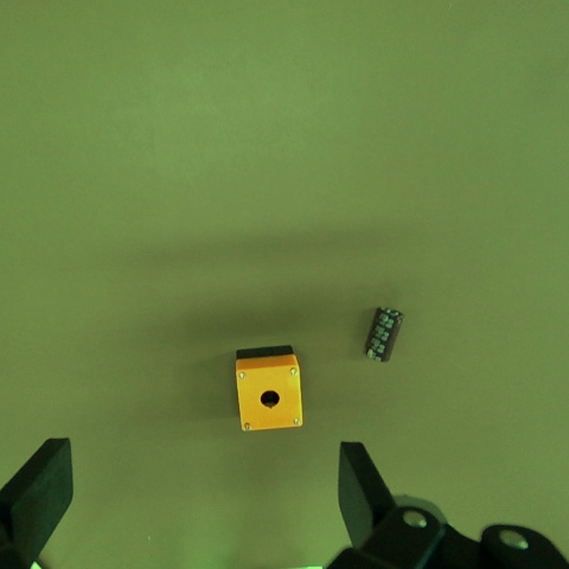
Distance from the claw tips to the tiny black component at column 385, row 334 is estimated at 42.7 centimeters.
